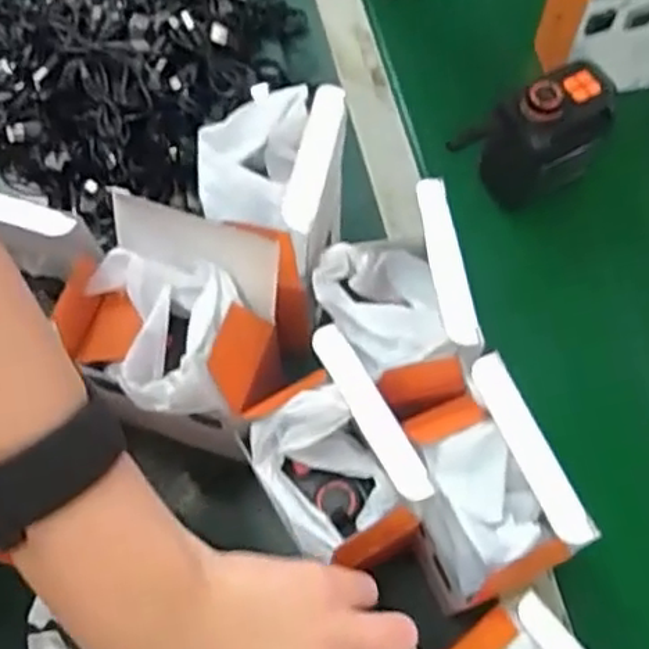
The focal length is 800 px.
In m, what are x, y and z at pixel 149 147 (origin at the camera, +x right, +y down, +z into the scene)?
(-0.125, -0.127, 0.577)

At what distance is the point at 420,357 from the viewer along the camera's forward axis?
40.9 cm

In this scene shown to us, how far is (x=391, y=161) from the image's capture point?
62.9cm

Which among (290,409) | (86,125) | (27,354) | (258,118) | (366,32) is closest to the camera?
(27,354)

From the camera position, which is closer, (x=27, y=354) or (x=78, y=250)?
(x=27, y=354)

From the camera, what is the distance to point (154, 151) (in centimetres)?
57.9

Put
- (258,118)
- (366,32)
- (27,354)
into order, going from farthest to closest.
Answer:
(366,32) → (258,118) → (27,354)

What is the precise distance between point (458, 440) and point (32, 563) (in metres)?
0.21

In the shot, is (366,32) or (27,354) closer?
(27,354)

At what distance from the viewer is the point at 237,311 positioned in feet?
1.42

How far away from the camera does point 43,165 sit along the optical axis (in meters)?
0.61

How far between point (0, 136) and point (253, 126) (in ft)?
0.90

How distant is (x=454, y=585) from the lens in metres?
0.42

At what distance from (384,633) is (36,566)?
14.1 cm

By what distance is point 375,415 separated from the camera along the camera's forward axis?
1.226 feet

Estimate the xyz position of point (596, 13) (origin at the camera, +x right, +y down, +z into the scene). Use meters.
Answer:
(0.201, -0.230, 0.585)

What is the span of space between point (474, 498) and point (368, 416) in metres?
0.07

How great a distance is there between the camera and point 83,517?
256 mm

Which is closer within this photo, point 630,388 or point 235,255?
point 235,255

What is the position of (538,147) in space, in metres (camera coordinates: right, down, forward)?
(0.150, -0.123, 0.554)

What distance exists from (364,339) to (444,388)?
0.182 feet

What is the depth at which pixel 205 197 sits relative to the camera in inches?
17.72

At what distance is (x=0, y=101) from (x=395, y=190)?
1.047ft
